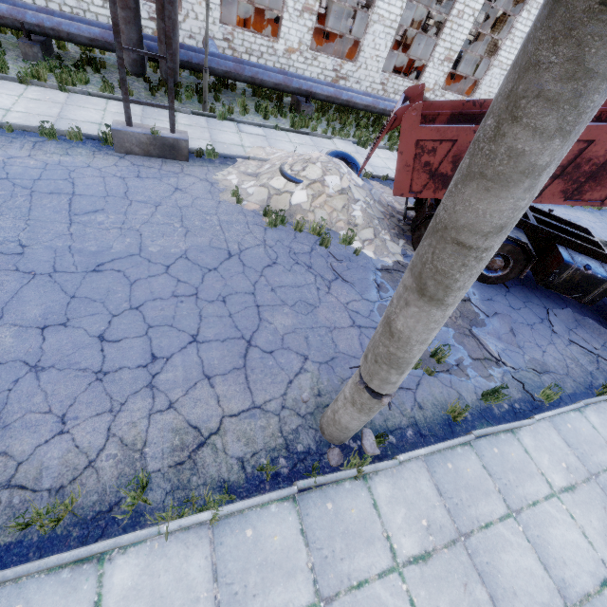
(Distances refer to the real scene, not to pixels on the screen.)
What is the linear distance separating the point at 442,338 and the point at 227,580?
17.5ft

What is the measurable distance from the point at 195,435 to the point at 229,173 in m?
7.10

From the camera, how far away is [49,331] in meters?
4.27

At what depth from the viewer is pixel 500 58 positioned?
18719 millimetres

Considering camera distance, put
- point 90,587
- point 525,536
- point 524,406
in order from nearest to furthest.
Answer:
point 90,587 → point 525,536 → point 524,406

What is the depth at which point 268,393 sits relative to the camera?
4516 mm

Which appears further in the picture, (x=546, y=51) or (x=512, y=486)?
(x=512, y=486)

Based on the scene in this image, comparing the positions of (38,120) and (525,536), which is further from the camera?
(38,120)

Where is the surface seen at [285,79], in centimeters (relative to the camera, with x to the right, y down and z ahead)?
(-77, -931, 1260)

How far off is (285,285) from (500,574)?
5.23 m

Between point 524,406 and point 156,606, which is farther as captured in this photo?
point 524,406

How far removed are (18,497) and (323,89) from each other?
619 inches

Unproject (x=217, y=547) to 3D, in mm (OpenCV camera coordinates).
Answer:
(-908, 2582, 3209)

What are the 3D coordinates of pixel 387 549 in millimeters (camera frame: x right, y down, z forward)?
(994, 2916, 3596)

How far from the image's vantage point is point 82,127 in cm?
815

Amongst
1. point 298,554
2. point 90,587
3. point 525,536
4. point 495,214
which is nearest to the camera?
point 495,214

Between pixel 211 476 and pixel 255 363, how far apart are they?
1648 mm

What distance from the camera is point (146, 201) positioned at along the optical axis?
6773mm

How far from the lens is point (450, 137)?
6.11 meters

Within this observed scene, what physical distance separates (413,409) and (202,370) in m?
3.43

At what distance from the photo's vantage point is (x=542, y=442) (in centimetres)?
523

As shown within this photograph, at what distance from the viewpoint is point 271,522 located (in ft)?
11.4

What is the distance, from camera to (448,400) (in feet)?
17.4
